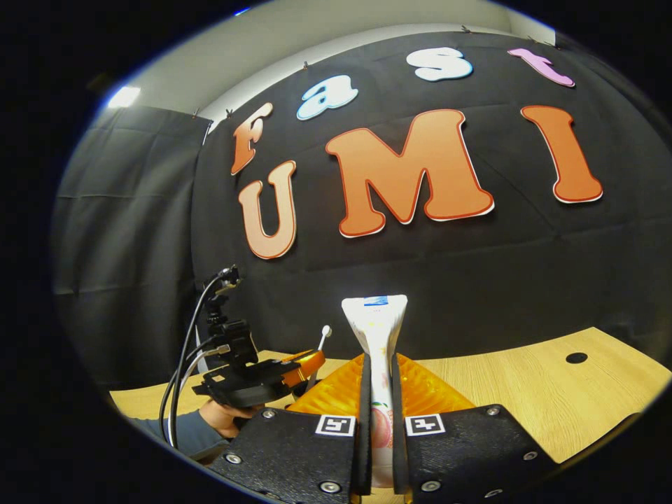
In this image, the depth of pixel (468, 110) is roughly 35 cm.
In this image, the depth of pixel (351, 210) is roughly 52 cm.
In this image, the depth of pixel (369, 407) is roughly 8 cm.
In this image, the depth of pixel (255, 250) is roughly 72 cm.
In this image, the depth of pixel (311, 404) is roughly 8 cm.
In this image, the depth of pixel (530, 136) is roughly 28 cm.
